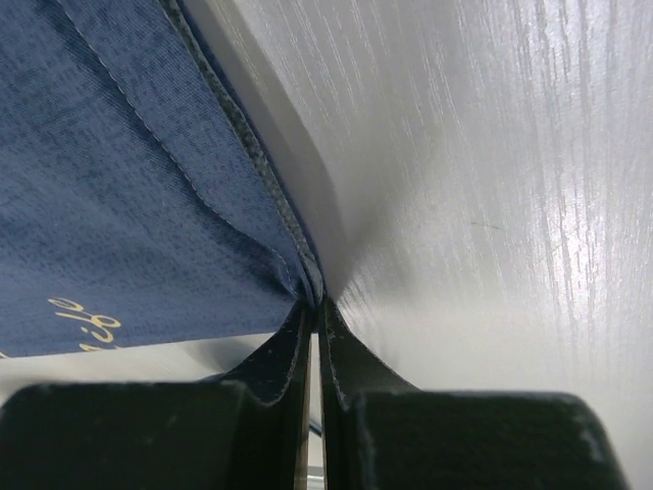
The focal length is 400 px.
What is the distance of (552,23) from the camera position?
6.9cm

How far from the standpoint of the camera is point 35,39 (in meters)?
0.084

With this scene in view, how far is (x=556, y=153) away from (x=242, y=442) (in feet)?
0.286

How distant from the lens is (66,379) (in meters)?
0.271

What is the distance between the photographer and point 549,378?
6.39 inches

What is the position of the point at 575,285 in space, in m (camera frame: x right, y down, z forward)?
(0.074, 0.011, 0.118)

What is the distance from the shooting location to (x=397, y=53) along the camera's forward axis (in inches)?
3.01

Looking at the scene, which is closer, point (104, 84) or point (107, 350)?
point (104, 84)

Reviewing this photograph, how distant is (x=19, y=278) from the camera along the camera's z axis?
16.3 centimetres

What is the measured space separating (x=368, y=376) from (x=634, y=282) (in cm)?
8.8

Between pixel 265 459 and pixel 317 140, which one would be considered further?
pixel 317 140

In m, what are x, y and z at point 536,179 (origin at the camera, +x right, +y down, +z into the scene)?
(0.049, -0.016, 0.092)

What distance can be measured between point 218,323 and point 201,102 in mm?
103

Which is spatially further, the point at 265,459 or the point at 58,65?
the point at 58,65

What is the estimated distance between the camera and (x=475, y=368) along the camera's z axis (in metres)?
0.165

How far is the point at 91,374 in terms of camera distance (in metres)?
0.254

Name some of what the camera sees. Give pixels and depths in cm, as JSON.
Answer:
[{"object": "tabletop", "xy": [490, 204], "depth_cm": 10.0}, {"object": "cloth", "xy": [102, 204], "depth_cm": 11.9}]

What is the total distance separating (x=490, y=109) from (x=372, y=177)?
30 millimetres
